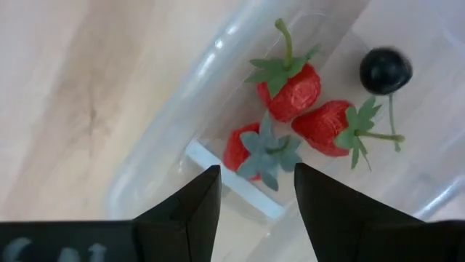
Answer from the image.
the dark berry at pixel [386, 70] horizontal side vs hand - Right
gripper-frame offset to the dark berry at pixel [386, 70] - Right 0.067 m, up 0.045 m, forward 0.027 m
